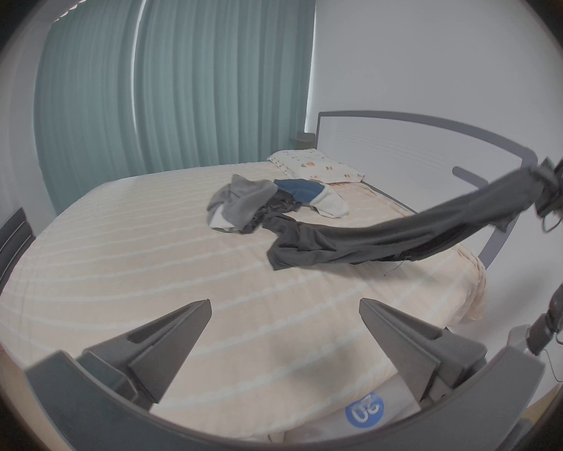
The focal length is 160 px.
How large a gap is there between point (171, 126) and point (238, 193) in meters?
1.371

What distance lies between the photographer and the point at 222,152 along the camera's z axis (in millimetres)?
1458

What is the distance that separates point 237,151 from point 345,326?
1636 mm

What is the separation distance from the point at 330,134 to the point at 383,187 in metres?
0.650

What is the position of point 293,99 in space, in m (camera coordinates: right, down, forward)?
(0.120, -1.284, 1.385)

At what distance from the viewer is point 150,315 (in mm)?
239

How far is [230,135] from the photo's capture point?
139.2 centimetres

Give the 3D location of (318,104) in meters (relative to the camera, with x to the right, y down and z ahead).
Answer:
(0.337, -1.104, 1.234)

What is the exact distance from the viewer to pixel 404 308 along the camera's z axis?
0.273 meters

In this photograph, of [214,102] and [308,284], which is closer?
[308,284]

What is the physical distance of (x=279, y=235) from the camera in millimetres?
472

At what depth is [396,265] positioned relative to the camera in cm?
38.1

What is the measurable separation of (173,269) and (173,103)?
5.096ft

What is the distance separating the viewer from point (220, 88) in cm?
111.8

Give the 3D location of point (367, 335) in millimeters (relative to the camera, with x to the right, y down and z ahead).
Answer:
(156, 200, 237)

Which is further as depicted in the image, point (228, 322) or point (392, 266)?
point (392, 266)

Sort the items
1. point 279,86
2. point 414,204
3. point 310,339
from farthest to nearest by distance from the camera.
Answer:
point 279,86
point 414,204
point 310,339

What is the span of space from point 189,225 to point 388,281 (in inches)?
23.83

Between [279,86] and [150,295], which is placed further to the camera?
[279,86]

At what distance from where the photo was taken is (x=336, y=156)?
3.654 feet

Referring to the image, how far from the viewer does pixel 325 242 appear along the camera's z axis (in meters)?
0.362

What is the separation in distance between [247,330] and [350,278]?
0.825 ft

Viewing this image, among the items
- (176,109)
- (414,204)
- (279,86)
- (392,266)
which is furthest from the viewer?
(279,86)
